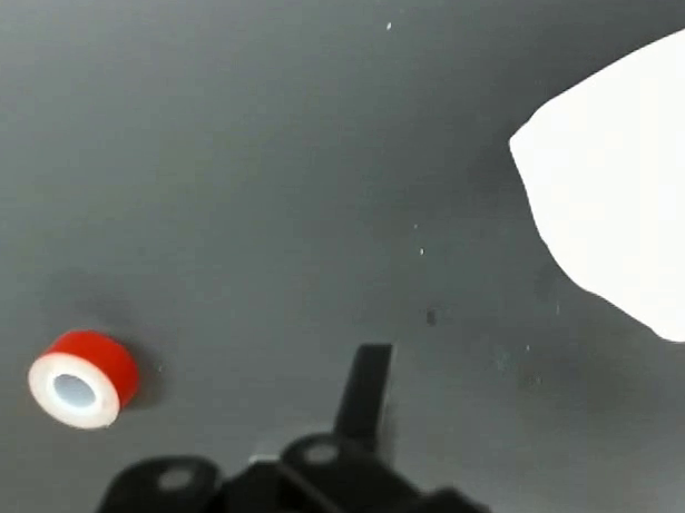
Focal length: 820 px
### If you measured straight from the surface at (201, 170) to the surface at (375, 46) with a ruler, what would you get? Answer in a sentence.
The straight-line distance between the surface at (201, 170) and the surface at (375, 46) is 11.2 centimetres.

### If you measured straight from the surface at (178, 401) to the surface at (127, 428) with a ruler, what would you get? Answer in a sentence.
The straight-line distance between the surface at (178, 401) and the surface at (127, 428) is 4.6 centimetres.

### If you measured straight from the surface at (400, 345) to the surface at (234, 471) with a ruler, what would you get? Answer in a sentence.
The straight-line distance between the surface at (400, 345) and the surface at (234, 471) is 15.2 centimetres.

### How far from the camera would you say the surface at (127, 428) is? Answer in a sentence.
The image puts the surface at (127, 428) at a depth of 52.4 centimetres.

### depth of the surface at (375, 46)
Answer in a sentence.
Looking through the camera, the surface at (375, 46) is about 36.6 centimetres away.

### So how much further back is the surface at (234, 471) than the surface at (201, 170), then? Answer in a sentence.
From the viewpoint, the surface at (234, 471) is farther than the surface at (201, 170) by approximately 10.0 centimetres.

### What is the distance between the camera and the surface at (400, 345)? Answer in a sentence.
In this image, the depth of the surface at (400, 345) is roughly 44.2 centimetres.

